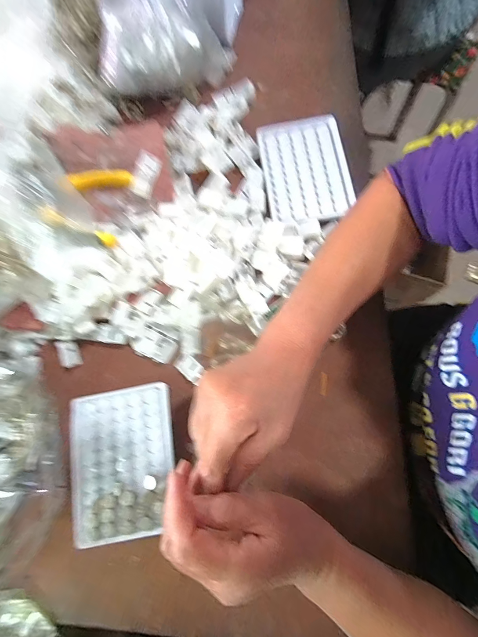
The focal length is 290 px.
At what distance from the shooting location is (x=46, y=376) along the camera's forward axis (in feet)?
1.057

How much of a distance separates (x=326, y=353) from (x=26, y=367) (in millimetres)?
323

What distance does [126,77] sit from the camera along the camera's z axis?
0.379m

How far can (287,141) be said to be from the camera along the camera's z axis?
0.356 meters

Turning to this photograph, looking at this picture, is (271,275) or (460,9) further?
(460,9)

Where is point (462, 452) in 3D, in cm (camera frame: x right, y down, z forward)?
(18.1, 10.8, 23.3)

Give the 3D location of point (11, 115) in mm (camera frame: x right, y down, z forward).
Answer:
(-251, -224, 319)

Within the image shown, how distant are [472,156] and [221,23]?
38.9 cm

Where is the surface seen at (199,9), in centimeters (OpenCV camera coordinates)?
(-4.9, -38.6, 36.1)

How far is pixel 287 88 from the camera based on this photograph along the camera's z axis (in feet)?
1.319

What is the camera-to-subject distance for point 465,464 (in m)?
0.227

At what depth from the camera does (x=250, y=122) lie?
39.6cm

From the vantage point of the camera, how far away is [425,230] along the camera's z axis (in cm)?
26.2

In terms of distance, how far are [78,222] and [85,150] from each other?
0.367 feet

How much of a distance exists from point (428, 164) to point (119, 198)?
30.1cm

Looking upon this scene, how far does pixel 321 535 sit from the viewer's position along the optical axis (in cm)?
21.2

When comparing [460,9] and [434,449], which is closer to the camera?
[434,449]

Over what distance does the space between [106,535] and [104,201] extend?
330 millimetres

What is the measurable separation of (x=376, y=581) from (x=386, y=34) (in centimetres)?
88.1

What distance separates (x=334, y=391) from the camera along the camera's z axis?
0.288 m

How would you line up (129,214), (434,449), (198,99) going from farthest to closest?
(198,99) → (129,214) → (434,449)

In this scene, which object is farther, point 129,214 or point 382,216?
point 129,214

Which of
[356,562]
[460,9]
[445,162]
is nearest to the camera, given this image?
[356,562]
